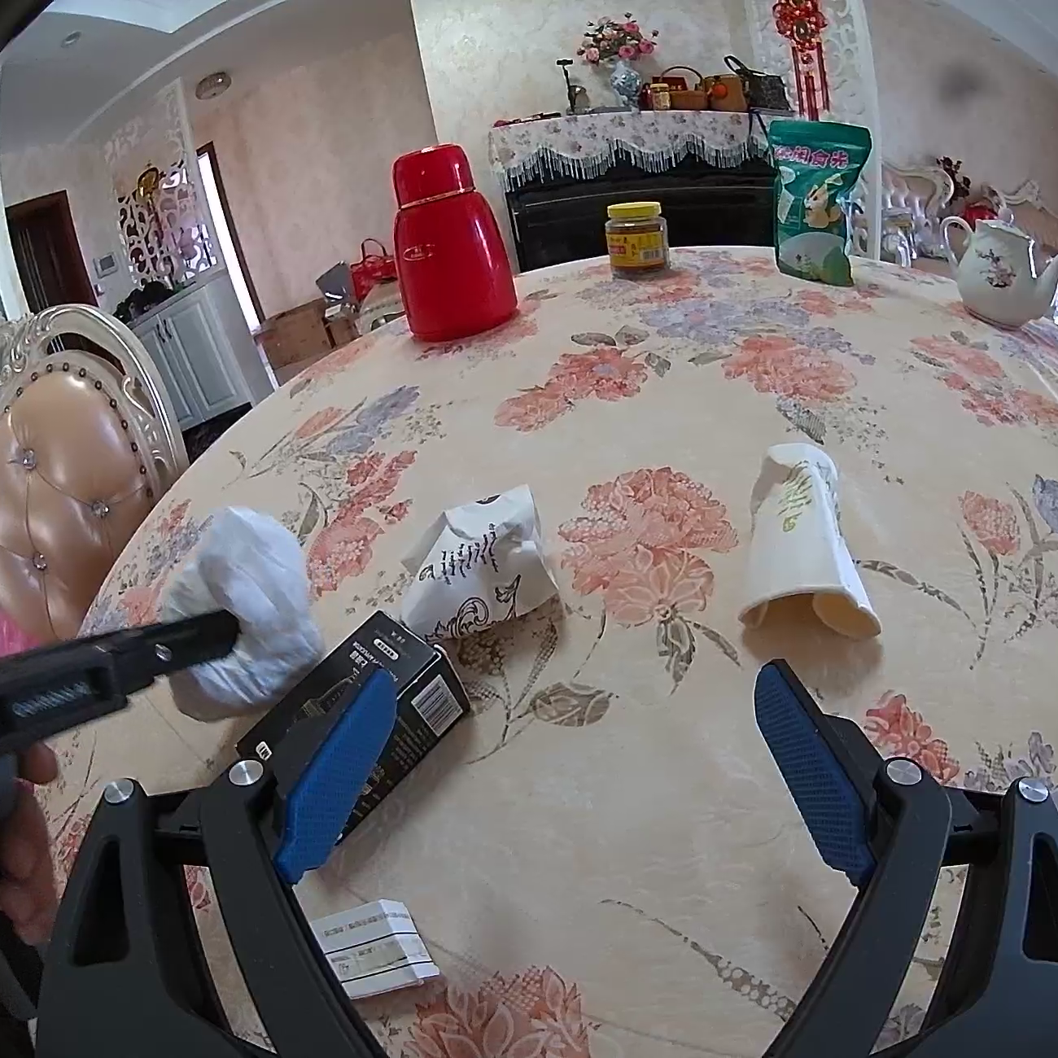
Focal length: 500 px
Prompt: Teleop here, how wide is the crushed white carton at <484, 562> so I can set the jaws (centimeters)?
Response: 5.8 cm

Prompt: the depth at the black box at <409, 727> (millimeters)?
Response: 169 mm

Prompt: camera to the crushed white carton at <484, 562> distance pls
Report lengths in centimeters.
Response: 19.9 cm

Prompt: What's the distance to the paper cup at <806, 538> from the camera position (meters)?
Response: 0.183 m

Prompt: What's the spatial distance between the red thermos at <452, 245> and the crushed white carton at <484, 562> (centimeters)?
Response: 44.7 cm

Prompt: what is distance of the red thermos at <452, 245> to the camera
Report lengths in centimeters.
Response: 47.8 cm

